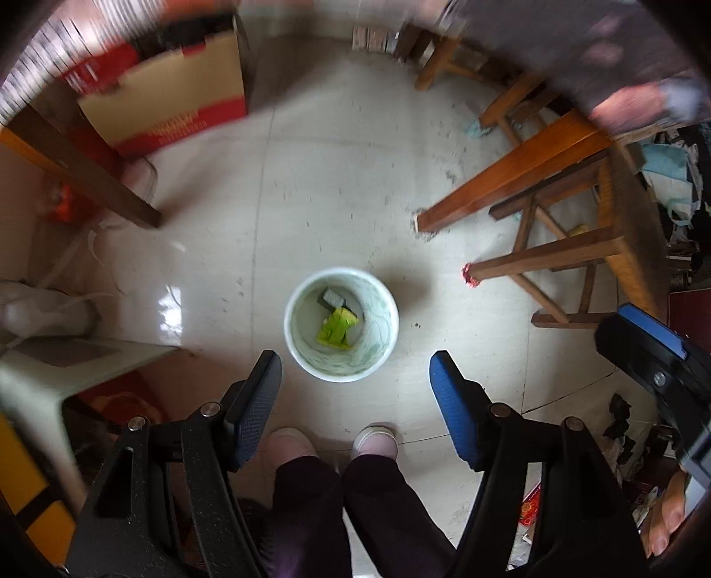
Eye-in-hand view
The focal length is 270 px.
Between the surface at (315,139) and the surface at (210,359), the one that lies farther from the camera is the surface at (315,139).
Out of the surface at (472,452) and the surface at (557,231), closest to the camera is the surface at (472,452).
In camera coordinates, the surface at (257,258) has a depth of 22.7 in.
The distance from the camera to the surface at (281,347) is 22.5 in.
